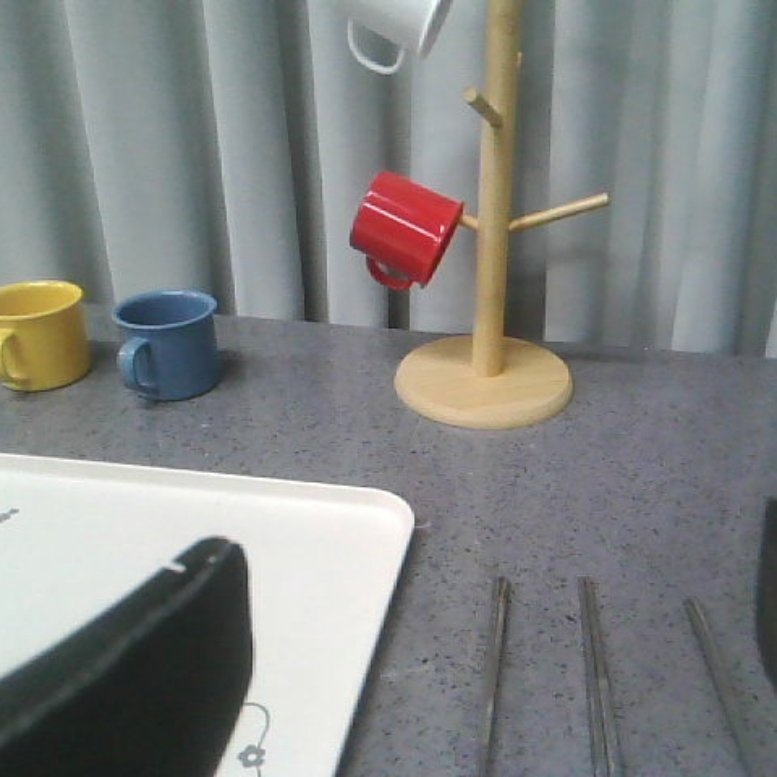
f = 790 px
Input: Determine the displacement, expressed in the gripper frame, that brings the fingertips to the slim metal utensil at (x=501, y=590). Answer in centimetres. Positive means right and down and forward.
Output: -0.1, 20.7, 28.5
